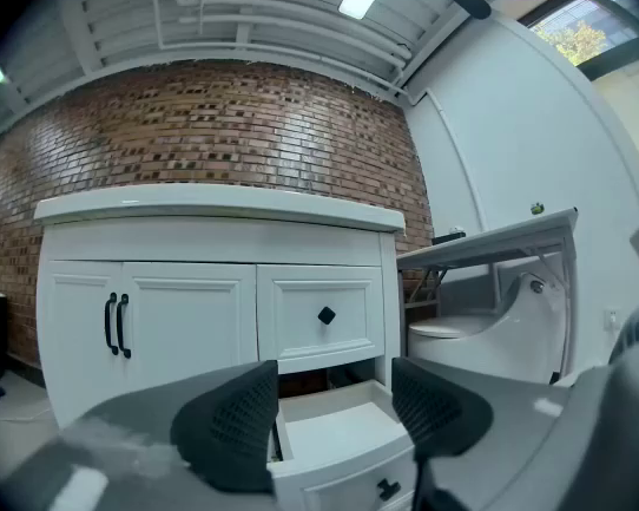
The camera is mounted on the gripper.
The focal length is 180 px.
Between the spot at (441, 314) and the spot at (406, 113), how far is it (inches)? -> They're about 68.0in apart.
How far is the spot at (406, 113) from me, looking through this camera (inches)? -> Somewhere near 51.1in.
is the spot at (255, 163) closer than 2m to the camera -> Yep.
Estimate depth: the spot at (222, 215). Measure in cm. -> Estimated at 34.0cm.
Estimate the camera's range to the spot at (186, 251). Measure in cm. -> That's 31.3cm.
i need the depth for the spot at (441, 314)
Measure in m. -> 0.962m.
